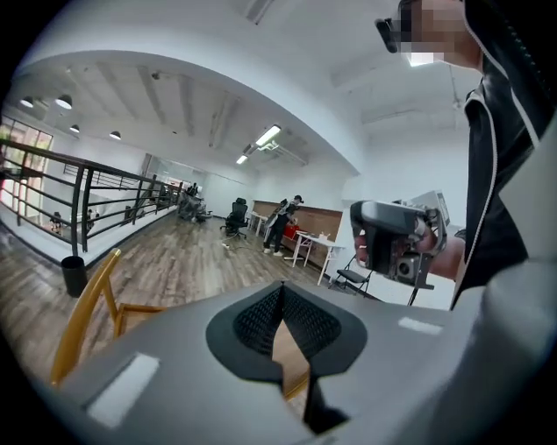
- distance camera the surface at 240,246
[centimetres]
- Roughly 317 centimeters.
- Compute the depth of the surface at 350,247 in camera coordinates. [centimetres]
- It's roughly 230 centimeters from the lens.
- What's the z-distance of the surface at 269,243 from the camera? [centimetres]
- 330 centimeters.
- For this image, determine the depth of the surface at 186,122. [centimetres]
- 339 centimeters, roughly.
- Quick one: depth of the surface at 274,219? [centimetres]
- I'd say 324 centimeters.
